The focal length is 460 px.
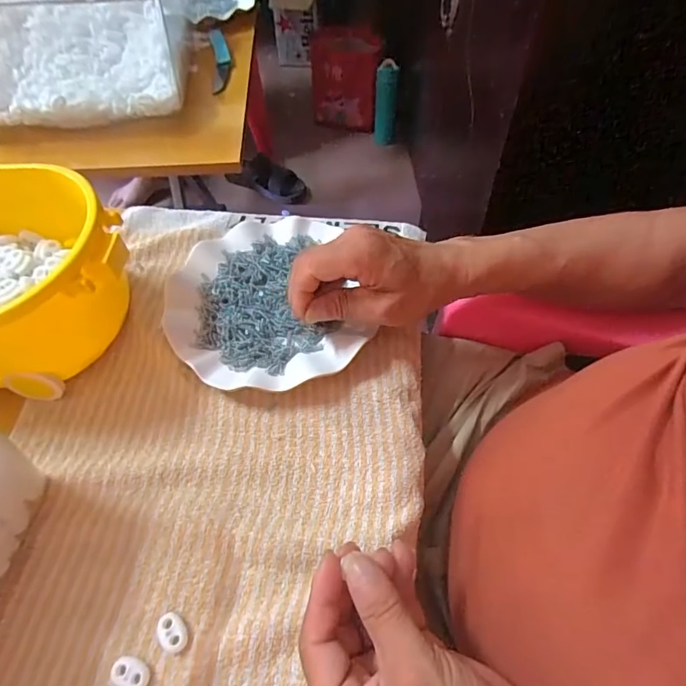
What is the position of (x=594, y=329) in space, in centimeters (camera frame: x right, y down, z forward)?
(23.0, -1.2, 42.0)

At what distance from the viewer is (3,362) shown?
0.318 metres

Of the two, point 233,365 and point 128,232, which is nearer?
point 233,365

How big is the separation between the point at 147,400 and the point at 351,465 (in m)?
0.169

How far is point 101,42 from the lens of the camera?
63.6 cm

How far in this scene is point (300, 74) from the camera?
5.434 feet

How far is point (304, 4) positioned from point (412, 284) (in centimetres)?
163.2

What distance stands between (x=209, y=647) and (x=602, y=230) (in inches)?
16.02

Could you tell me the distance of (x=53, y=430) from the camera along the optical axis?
0.353 meters

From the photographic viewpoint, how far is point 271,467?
33.2 cm

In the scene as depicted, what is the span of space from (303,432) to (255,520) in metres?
0.071

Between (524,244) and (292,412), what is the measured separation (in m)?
0.223

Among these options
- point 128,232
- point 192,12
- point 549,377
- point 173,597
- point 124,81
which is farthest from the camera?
point 192,12

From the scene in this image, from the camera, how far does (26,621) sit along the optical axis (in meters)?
0.283

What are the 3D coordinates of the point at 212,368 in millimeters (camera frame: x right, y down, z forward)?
(-102, 20, 360)

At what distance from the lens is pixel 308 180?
4.184ft

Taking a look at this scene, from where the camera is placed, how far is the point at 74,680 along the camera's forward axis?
264 mm

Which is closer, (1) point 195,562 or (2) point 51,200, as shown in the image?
(1) point 195,562

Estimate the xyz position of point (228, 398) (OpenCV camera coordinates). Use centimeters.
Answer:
(-9.0, 4.4, 36.0)

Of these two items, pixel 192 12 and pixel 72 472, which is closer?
pixel 72 472

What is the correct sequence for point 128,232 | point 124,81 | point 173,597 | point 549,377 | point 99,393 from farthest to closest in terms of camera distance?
point 124,81 > point 128,232 > point 549,377 > point 99,393 > point 173,597

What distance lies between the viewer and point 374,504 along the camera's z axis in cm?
31.5

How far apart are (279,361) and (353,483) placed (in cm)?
11.3
